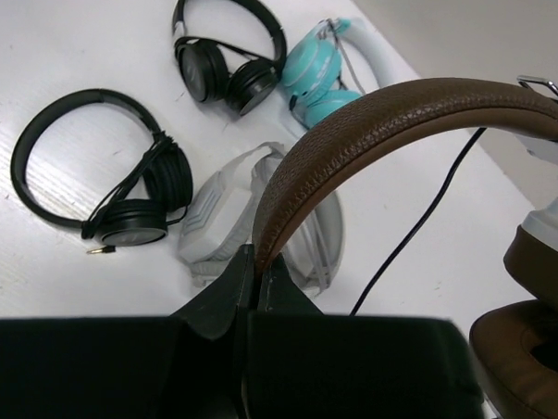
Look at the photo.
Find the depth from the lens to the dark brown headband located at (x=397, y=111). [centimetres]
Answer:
10.3
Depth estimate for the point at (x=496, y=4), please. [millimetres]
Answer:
479
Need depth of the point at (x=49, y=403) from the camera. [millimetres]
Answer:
29
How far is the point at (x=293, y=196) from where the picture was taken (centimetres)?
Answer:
11.1
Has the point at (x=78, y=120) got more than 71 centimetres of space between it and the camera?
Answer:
Nope.
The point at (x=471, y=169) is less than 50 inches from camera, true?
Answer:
Yep.
